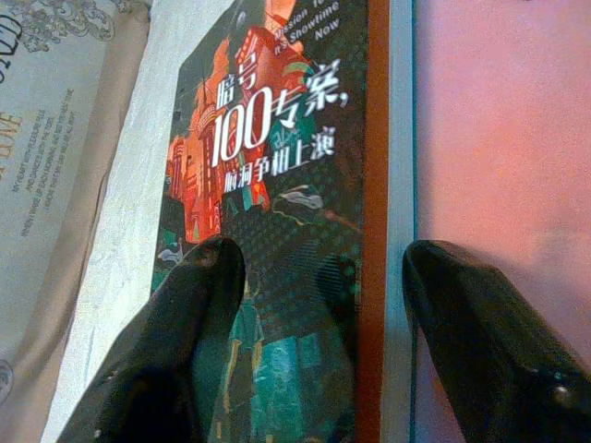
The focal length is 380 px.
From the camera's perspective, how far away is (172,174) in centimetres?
22.4

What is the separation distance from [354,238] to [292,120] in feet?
0.18

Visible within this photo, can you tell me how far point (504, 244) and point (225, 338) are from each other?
0.235 ft

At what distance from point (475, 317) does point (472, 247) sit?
1.29 inches

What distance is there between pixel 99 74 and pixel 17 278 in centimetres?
48.7

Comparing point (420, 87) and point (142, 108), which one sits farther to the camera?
point (142, 108)

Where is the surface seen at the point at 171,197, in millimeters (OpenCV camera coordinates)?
(-70, -13, 218)

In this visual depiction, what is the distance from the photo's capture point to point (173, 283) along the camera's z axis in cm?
7.4

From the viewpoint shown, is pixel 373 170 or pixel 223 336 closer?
pixel 223 336

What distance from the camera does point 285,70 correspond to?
0.15 meters

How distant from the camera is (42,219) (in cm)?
76.9

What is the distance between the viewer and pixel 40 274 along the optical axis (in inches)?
29.16

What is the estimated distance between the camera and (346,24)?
122mm

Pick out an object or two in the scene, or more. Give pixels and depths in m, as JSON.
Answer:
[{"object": "cover", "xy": [276, 185], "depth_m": 0.133}, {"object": "pillow", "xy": [69, 138], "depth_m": 0.829}]

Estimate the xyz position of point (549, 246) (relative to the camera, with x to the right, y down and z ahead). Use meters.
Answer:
(0.060, 0.006, 0.086)

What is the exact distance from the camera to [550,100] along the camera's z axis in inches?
3.74

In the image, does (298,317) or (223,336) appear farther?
(298,317)

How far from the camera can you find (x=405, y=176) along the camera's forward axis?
11.3 cm
